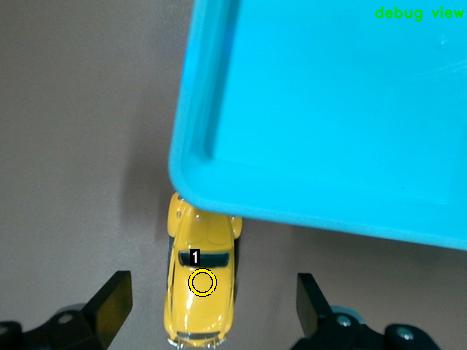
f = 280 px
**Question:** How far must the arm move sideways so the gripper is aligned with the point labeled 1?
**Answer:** left 9 millimetres

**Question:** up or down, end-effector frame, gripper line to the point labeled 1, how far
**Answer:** down 6 millimetres

